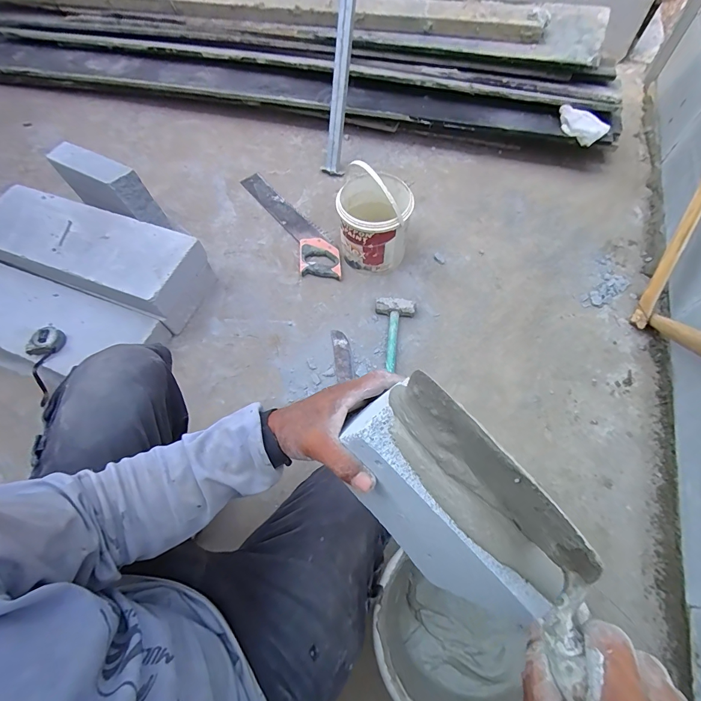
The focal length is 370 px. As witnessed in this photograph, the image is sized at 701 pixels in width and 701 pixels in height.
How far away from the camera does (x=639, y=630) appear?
0.654 meters

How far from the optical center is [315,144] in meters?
1.298

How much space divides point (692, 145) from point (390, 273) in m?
0.931

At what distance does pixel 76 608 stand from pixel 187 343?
782 millimetres

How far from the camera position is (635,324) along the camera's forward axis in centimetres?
90.1

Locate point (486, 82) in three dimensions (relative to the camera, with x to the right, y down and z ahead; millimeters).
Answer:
(423, -837, 1150)

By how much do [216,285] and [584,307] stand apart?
98.9cm

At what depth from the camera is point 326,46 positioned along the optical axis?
1273mm

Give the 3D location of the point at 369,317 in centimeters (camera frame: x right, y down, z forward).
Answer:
(4.9, -8.6, 95.1)

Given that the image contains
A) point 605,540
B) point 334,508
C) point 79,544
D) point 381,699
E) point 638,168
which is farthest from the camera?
point 638,168

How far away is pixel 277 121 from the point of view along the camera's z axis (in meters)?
1.316

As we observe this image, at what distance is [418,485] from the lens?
0.269 metres

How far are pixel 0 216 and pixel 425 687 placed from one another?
4.866ft

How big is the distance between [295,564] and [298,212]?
0.966m

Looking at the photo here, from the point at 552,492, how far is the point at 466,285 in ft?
1.776

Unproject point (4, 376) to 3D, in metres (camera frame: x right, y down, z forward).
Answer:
(-0.903, 0.068, 0.964)

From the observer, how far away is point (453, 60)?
115.3 cm

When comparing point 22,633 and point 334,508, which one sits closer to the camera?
point 22,633

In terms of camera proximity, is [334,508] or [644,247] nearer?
[334,508]

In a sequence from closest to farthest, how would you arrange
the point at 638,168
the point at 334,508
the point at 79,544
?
the point at 79,544 → the point at 334,508 → the point at 638,168

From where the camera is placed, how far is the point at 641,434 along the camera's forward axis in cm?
80.5

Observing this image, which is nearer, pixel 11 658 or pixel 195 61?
pixel 11 658

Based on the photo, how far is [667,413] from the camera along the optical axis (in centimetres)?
82.1
